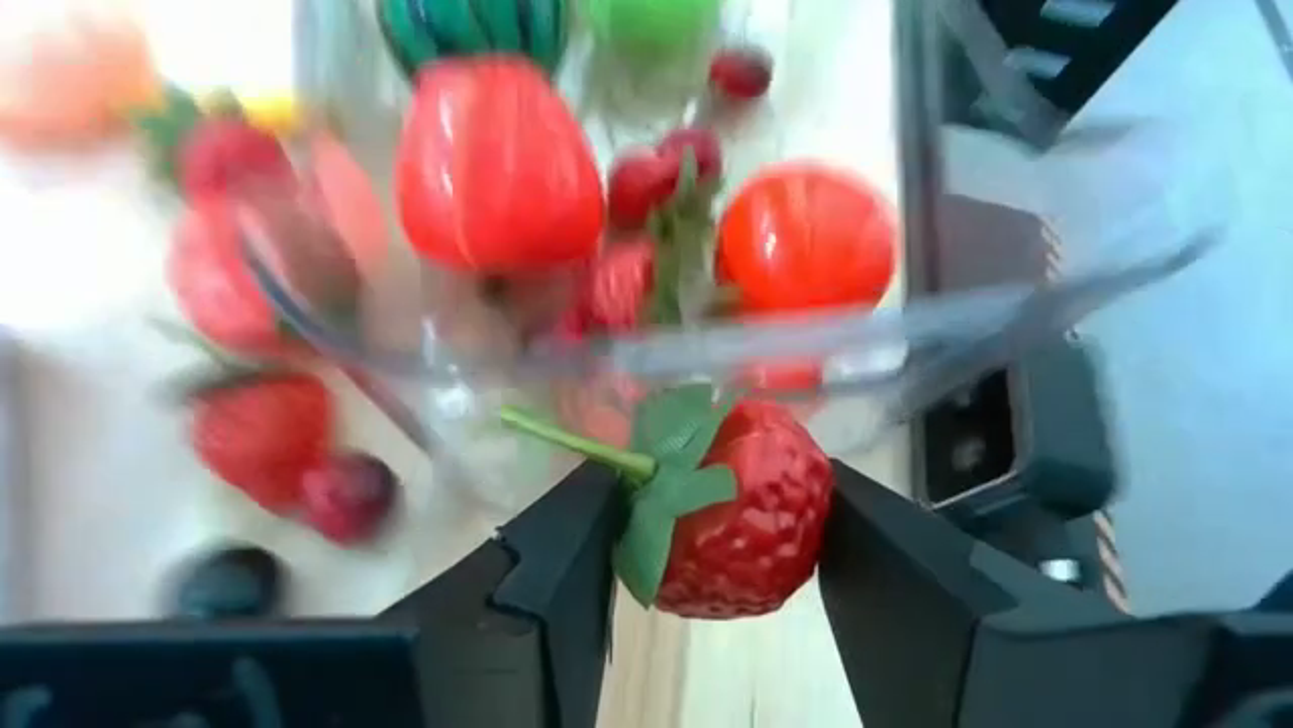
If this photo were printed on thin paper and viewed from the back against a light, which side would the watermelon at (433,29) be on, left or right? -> Right.
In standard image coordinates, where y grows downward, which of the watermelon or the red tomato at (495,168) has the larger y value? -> The red tomato.
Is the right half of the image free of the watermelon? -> Yes.
